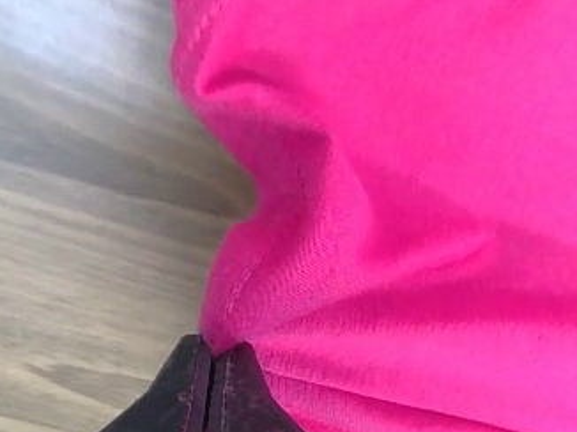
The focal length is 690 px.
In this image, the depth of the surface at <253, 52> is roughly 159 mm.
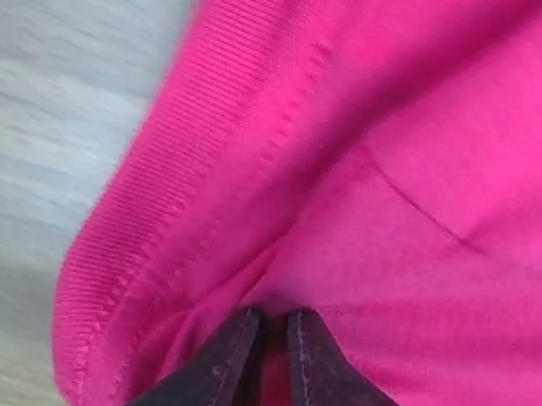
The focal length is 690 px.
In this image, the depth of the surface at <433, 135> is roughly 128 mm.
